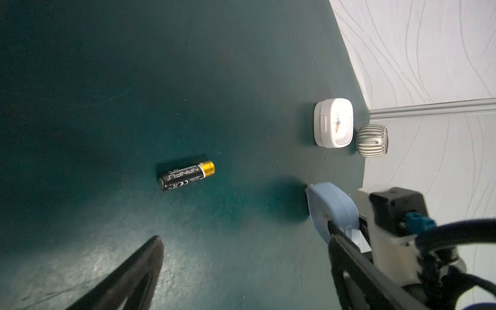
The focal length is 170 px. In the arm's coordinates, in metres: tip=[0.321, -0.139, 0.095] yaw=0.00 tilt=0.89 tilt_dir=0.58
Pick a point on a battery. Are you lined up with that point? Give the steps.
Battery: pixel (178, 178)
Going straight down, the gripper lands at: (178, 208)
Gap right in the image ≈ -0.003 m
Gap up in the image ≈ 0.027 m
Image right, in the arm's axes = (cos(yaw), sin(yaw)) = (cos(0.00), sin(0.00)) = (1.000, 0.000)
Image up, in the arm's axes = (-sin(yaw), cos(yaw)) = (0.000, 1.000)
Move = gap right × image right + gap up × image up = -0.003 × (1.000, 0.000) + 0.027 × (0.000, 1.000) = (-0.003, 0.027) m
Target = tip + move = (0.321, -0.139) + (-0.003, 0.027) = (0.318, -0.112) m
Length of the move = √((-0.003)² + 0.027²) = 0.027 m
Lined up (within 0.02 m)? 0.027 ≥ 0.02, so no
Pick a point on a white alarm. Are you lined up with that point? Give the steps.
White alarm: pixel (333, 112)
Going straight down, the gripper lands at: (178, 208)
Gap right in the image ≈ 0.274 m
Gap up in the image ≈ 0.108 m
Image right, in the arm's axes = (cos(yaw), sin(yaw)) = (cos(0.00), sin(0.00)) = (1.000, 0.000)
Image up, in the arm's axes = (-sin(yaw), cos(yaw)) = (0.000, 1.000)
Move = gap right × image right + gap up × image up = 0.274 × (1.000, 0.000) + 0.108 × (0.000, 1.000) = (0.274, 0.108) m
Target = tip + move = (0.321, -0.139) + (0.274, 0.108) = (0.595, -0.031) m
Length of the move = √(0.274² + 0.108²) = 0.295 m
Lined up (within 0.02 m)? 0.295 ≥ 0.02, so no
